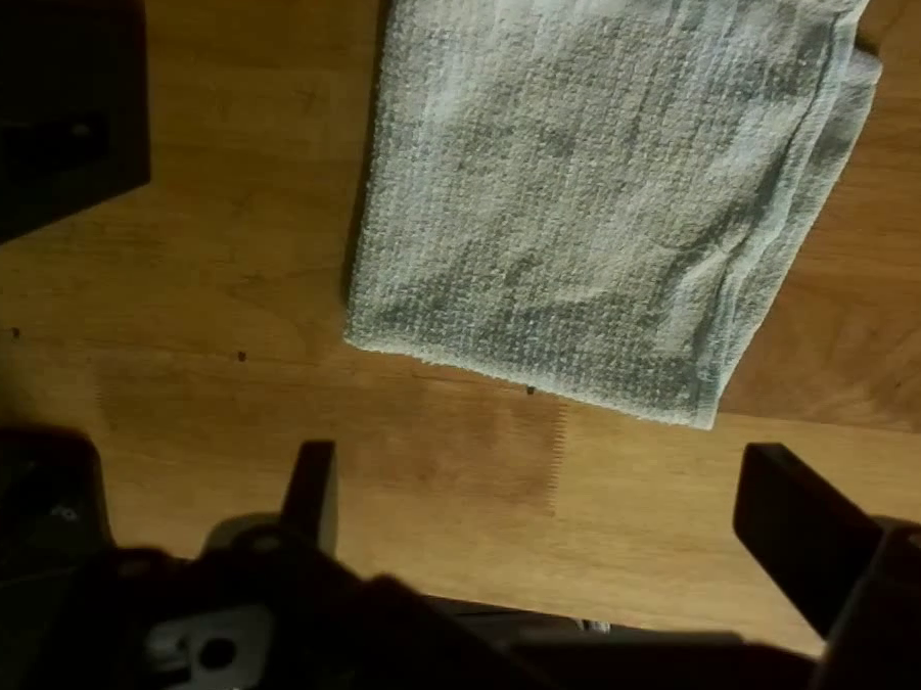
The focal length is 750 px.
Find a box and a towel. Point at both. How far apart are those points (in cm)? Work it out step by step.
Box: pixel (57, 156), depth ≈ 32.0 cm
Towel: pixel (558, 197), depth ≈ 34.8 cm
Offset in the image plane ≈ 22.0 cm
Depth offset = 34.8 - 32.0 = 2.8 cm
Distance = sqrt(offset in the image plane^2 + depth offset^2) = sqrt(22.0^2 + 2.8^2) = 22.2 cm
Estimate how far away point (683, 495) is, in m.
0.414
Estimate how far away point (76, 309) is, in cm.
43.2
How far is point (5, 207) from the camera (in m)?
0.277
